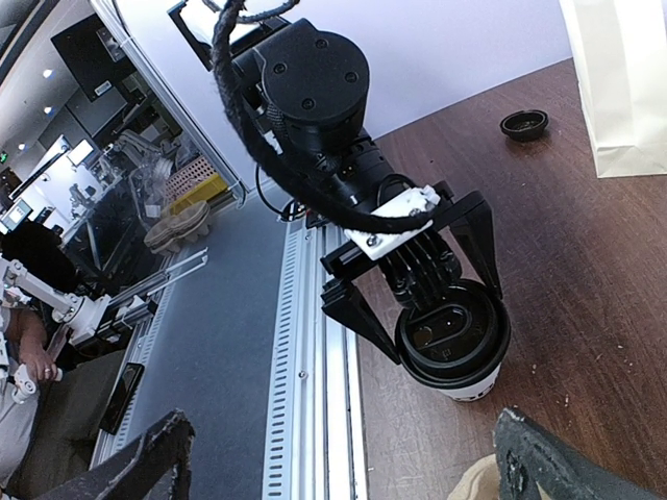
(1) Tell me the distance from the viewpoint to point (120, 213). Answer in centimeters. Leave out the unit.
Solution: 359.7
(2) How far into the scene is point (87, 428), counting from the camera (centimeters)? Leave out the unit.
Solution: 63.4
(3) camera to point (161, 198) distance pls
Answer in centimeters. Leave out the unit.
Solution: 104.2
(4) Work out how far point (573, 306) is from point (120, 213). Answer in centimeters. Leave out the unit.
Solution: 434.2
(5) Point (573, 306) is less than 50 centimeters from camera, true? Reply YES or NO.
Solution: YES.
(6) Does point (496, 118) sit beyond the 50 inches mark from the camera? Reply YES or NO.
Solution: NO.
